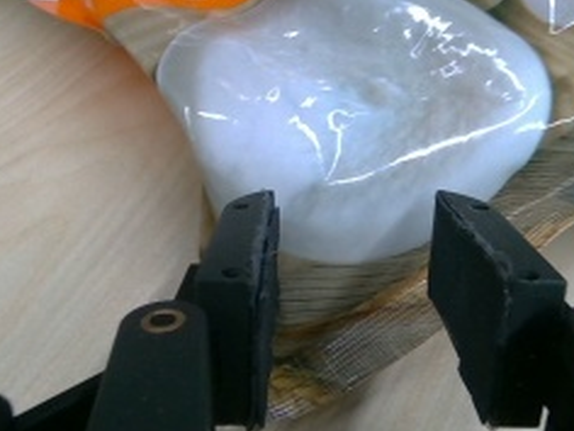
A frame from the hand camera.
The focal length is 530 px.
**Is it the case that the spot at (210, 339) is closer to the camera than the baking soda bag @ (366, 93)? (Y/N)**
Y

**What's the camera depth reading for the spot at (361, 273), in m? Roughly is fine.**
0.12

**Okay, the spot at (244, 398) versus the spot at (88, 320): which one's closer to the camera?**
spot at (244, 398)

